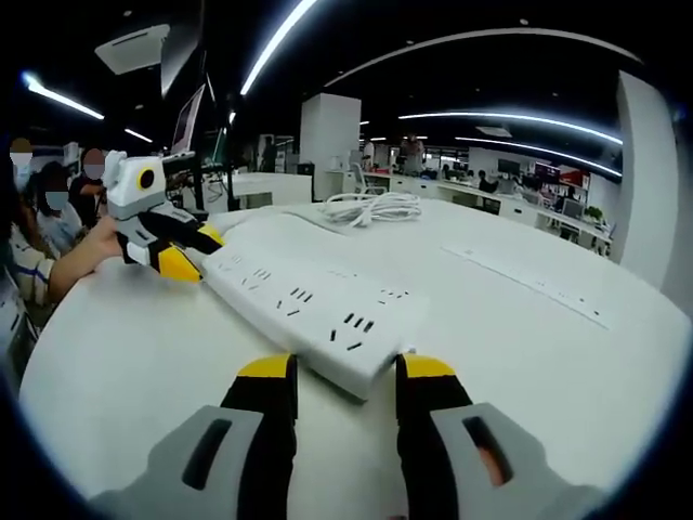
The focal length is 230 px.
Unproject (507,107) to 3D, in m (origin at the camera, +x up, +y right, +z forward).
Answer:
(2.826, 3.040, 2.767)

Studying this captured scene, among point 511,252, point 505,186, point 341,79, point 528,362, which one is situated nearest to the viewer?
point 528,362

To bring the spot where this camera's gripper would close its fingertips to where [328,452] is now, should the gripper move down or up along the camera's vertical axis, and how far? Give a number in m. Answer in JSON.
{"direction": "down", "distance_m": 0.031}

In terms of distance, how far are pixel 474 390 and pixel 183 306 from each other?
23.2 centimetres

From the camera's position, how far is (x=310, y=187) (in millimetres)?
2055

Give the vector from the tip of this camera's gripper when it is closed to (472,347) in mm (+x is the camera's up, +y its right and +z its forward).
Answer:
(-9, 80, 9)

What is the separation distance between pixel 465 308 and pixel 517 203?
2140 millimetres

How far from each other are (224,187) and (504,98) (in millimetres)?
4548

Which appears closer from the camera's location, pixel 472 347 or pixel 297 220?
pixel 472 347

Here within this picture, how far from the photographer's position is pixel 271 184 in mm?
1870

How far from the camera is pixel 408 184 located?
2674 mm

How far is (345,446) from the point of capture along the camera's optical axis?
77 mm

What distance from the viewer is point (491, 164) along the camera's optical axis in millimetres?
4112

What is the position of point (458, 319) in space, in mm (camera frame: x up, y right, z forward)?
(-51, 94, 169)

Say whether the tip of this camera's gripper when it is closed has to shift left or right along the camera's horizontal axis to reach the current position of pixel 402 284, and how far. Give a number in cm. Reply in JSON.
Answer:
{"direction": "right", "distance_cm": 4.6}

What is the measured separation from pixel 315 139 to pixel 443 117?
9.663 feet

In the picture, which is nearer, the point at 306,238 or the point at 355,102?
the point at 306,238

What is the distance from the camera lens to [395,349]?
11.1 cm

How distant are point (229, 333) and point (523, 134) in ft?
18.630

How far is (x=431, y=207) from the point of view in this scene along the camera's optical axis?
68.8 cm

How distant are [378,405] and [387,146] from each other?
224.15 inches

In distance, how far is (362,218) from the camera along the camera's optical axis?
39.9 cm

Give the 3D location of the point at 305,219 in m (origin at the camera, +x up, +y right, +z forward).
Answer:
(0.079, -0.080, 0.456)

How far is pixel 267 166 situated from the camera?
472.7 cm

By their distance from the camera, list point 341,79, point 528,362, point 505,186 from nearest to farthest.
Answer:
point 528,362
point 505,186
point 341,79

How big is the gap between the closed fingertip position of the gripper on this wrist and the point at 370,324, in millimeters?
18

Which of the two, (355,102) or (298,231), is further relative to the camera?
(355,102)
